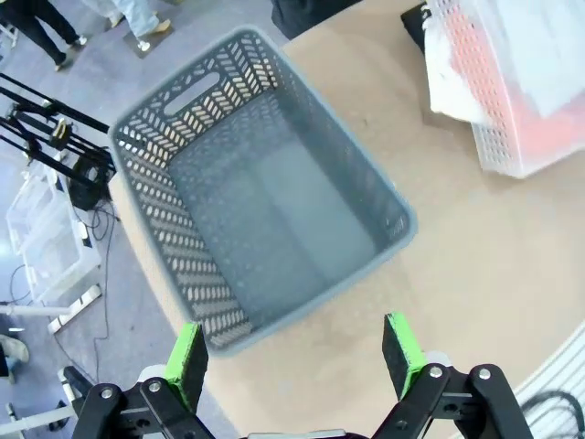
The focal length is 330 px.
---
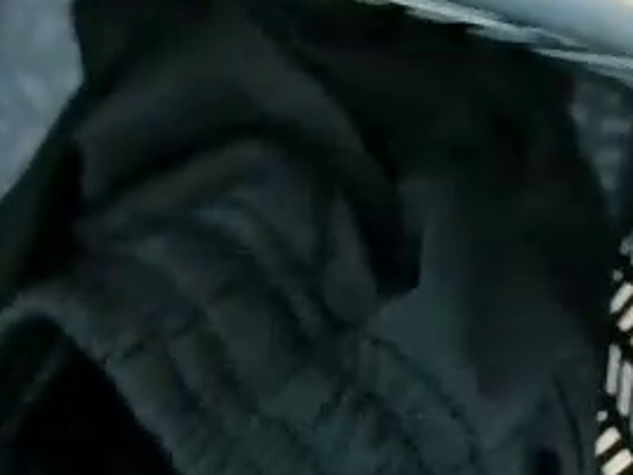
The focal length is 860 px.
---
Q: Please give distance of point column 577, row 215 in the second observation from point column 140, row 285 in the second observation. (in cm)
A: The real-world distance between point column 577, row 215 in the second observation and point column 140, row 285 in the second observation is approximately 12.9 centimetres.
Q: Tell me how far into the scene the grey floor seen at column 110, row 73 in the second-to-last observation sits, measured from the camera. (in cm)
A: Relative to the camera, the grey floor seen at column 110, row 73 in the second-to-last observation sits at a depth of 178.7 centimetres.
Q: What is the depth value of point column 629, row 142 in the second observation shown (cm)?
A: Point column 629, row 142 in the second observation shown sits 24.4 centimetres from the camera.
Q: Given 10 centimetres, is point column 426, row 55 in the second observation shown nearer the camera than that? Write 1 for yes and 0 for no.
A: 0
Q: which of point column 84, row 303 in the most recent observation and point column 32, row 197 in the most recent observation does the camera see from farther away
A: As for point column 84, row 303 in the most recent observation and point column 32, row 197 in the most recent observation, the farther away is point column 32, row 197 in the most recent observation.
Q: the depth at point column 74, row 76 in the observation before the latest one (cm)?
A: The camera is separated from point column 74, row 76 in the observation before the latest one by 189.6 centimetres.
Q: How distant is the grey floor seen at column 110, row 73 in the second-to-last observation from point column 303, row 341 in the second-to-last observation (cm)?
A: The vector from point column 303, row 341 in the second-to-last observation to the grey floor seen at column 110, row 73 in the second-to-last observation has a length of 215.1 centimetres.
